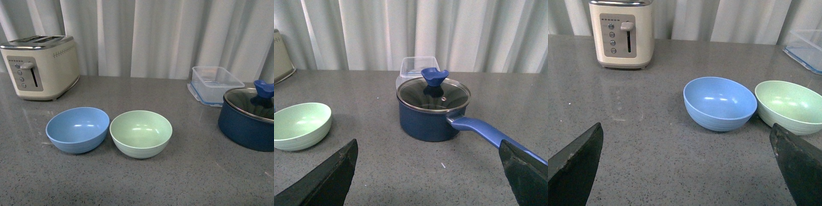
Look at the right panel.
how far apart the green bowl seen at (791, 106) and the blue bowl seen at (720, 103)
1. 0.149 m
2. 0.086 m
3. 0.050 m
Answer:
1
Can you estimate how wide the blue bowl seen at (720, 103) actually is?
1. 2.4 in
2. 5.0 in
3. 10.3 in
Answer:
2
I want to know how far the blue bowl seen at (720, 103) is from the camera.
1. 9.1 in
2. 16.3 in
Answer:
2
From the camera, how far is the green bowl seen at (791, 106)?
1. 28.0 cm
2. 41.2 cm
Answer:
2
